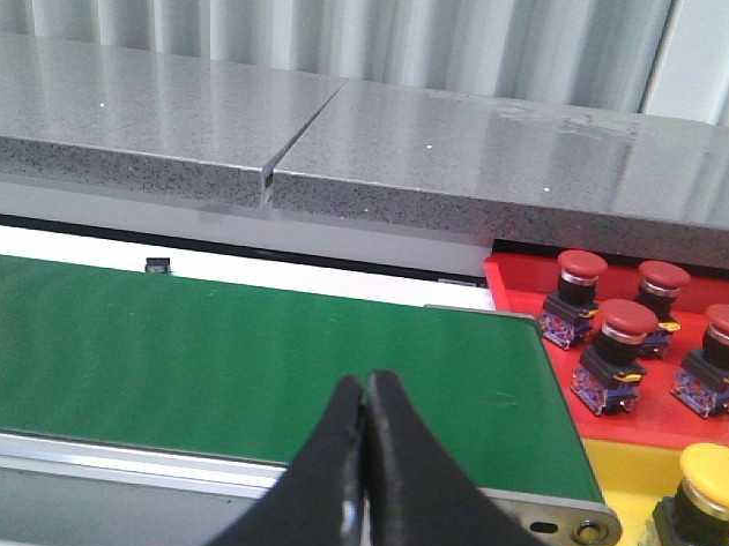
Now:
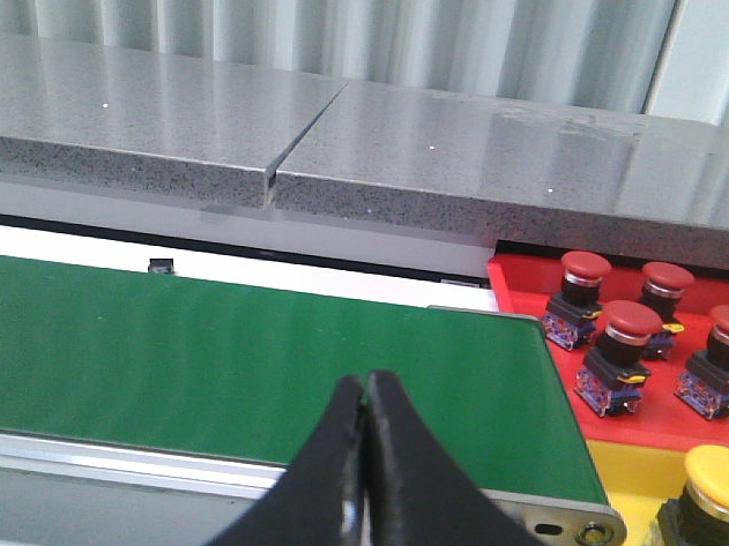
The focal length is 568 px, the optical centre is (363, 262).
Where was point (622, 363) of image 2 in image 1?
[618, 361]
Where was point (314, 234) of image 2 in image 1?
[311, 234]
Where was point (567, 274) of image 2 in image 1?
[564, 273]
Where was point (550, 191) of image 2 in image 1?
[547, 190]
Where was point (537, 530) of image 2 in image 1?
[533, 528]
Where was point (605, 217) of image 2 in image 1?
[602, 216]
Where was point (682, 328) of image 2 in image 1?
[678, 327]
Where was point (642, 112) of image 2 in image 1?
[639, 112]
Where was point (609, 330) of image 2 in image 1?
[605, 329]
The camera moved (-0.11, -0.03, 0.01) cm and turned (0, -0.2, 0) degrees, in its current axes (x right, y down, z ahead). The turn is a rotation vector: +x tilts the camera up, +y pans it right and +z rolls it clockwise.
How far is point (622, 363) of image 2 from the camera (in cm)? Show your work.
Match in image 1: (618, 361)
Lens distortion: small
Corrected for the turn = (618, 361) rotated by (0, 0.2, 0) degrees = (620, 361)
Shift in x = 620 − 622 = -2 px, too small to triangulate
Depth ≈ 38.7 cm
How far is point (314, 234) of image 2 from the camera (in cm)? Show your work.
Match in image 1: (311, 234)
Lens distortion: small
Corrected for the turn = (311, 234) rotated by (0, 0.2, 0) degrees = (313, 234)
Shift in x = 313 − 314 = -1 px, too small to triangulate
Depth ≈ 55.6 cm
